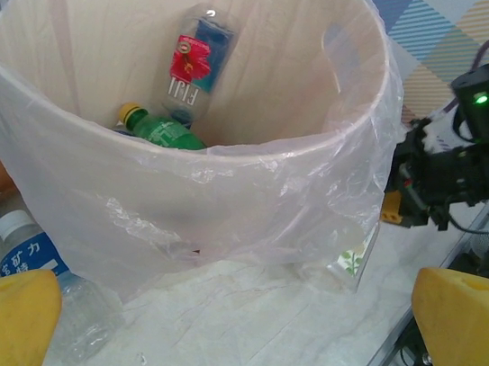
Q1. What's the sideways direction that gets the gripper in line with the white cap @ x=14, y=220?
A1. left

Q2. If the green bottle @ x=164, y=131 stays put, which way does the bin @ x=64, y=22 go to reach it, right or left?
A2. right

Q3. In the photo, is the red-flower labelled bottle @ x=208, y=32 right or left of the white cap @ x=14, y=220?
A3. right

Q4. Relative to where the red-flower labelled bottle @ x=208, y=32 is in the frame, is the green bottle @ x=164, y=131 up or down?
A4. down

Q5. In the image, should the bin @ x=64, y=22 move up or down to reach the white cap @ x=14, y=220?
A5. down

